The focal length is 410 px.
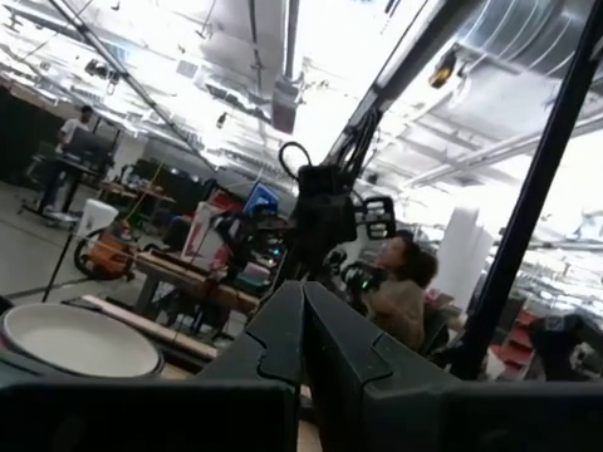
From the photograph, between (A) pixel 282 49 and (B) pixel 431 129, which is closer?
(A) pixel 282 49

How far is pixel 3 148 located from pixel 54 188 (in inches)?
35.35

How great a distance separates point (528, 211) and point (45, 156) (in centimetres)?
623.1

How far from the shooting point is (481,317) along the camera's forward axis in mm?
773

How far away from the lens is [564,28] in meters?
2.242

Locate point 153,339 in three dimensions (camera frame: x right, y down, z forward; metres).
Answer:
(-0.292, 0.225, 0.780)

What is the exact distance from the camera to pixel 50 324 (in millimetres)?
516

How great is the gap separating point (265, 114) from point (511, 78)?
3052 mm

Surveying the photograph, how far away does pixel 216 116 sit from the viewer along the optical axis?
18.250 feet

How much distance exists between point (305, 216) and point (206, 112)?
17.926ft

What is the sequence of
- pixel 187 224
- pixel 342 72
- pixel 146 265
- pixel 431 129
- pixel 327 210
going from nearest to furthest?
1. pixel 327 210
2. pixel 146 265
3. pixel 187 224
4. pixel 342 72
5. pixel 431 129

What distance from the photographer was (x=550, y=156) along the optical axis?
79.7 centimetres

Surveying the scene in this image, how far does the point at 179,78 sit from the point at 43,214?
2725 mm

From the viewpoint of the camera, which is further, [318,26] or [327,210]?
[318,26]

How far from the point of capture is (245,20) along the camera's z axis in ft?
12.634

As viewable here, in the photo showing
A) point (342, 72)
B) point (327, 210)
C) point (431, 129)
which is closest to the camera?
point (327, 210)

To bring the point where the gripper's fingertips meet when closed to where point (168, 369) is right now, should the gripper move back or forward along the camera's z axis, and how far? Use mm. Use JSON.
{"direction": "forward", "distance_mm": 597}

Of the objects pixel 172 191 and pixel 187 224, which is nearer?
pixel 187 224

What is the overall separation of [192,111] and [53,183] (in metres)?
2.232

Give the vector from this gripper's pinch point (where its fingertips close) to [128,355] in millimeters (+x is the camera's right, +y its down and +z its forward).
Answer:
(-225, 149, 398)

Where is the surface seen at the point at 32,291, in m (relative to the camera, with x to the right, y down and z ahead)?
(-2.200, 0.539, 3.128)

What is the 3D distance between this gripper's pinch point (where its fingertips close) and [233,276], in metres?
1.918

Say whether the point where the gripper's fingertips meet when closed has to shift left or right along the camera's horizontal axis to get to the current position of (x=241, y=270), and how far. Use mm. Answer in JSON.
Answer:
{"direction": "left", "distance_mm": 296}

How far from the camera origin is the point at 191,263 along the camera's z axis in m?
1.985

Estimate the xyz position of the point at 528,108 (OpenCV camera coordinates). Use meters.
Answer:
(2.059, -1.072, 3.870)

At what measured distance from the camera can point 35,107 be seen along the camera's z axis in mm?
5457

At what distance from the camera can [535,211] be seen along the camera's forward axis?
2.593ft
